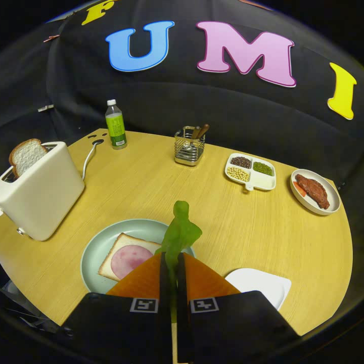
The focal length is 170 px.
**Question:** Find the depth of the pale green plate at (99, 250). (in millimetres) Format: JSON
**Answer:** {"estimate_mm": 248}

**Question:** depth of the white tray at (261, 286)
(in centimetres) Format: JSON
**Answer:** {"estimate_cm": 21.3}

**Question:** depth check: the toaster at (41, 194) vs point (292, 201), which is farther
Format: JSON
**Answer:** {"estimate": "point (292, 201)"}

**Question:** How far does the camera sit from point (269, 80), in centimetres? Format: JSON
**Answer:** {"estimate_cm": 40.5}

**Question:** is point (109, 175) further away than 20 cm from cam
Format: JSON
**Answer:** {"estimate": true}

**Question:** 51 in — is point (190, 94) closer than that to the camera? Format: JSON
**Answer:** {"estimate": true}

